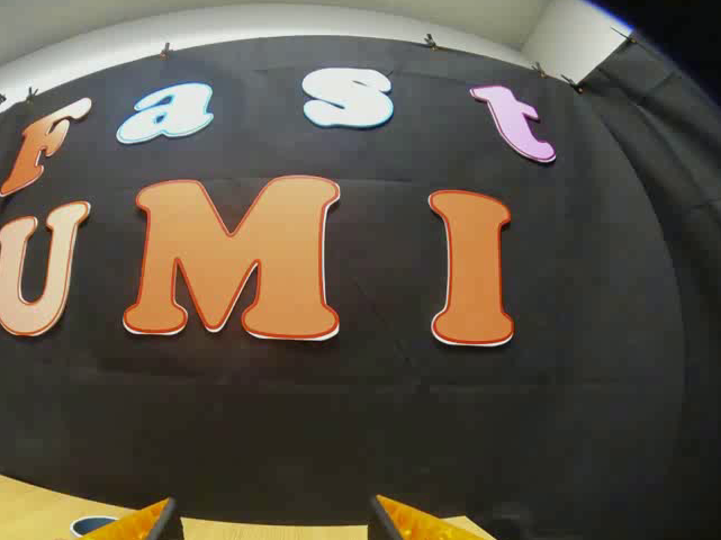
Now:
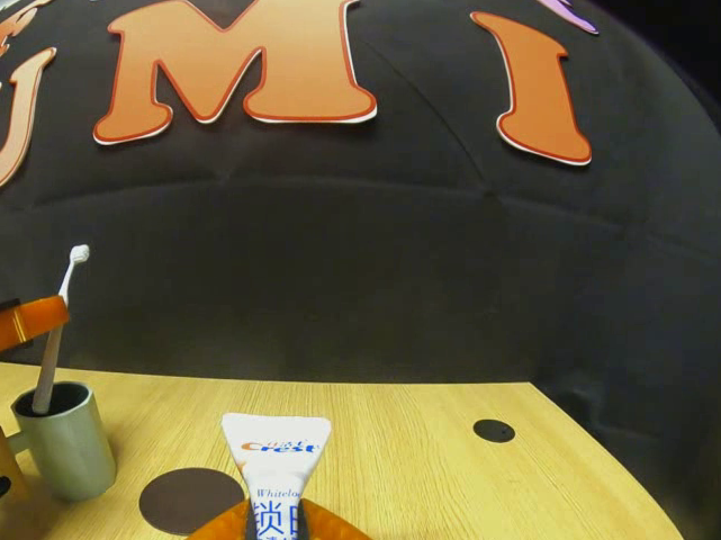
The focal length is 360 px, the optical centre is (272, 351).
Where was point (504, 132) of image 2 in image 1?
[436, 331]
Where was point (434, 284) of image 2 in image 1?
[378, 456]
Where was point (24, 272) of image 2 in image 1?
[51, 417]
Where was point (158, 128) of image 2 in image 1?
[175, 329]
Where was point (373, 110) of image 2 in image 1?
[336, 328]
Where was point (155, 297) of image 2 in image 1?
[164, 458]
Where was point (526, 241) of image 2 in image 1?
[452, 416]
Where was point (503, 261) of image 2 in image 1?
[433, 434]
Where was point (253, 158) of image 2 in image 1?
[245, 365]
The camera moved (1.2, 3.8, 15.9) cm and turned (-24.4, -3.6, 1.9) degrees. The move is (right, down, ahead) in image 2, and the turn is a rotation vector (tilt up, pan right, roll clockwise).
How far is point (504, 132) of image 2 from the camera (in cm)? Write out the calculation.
In image 1: (436, 331)
Lens distortion: too large to triangulate
Estimated depth ≈ 26.9 cm
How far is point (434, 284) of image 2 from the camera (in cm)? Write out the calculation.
In image 1: (378, 456)
Lens distortion: too large to triangulate
Estimated depth ≈ 38.9 cm
